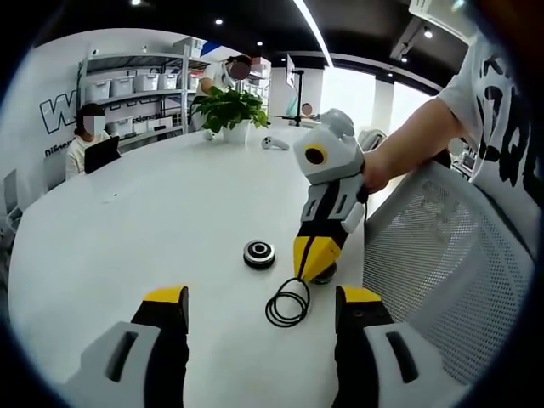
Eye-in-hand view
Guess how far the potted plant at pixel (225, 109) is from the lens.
28.7 inches

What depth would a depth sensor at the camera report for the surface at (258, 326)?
6.3 inches

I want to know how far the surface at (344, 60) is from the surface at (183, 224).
223.0 inches

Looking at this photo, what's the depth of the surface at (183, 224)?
11.6 inches

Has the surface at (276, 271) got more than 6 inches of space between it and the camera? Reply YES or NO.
YES

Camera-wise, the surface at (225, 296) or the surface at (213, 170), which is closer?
The surface at (225, 296)

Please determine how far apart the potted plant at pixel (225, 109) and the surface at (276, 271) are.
30.1 inches

